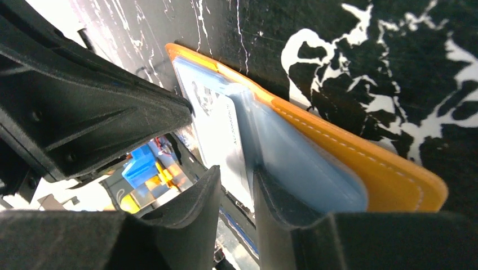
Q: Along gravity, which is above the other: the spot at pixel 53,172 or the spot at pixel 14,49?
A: It's the spot at pixel 53,172.
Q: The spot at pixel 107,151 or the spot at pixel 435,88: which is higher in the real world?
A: It's the spot at pixel 107,151.
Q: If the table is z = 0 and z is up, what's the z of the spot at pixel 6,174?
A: Its height is 109 millimeters.
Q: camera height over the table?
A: The camera is at 58 millimeters.
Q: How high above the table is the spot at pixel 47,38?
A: It's 60 millimeters up.
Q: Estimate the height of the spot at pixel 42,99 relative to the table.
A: Its height is 78 millimeters.
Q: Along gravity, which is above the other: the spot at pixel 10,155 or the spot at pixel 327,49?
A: It's the spot at pixel 10,155.
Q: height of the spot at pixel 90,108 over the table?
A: It's 62 millimeters up.
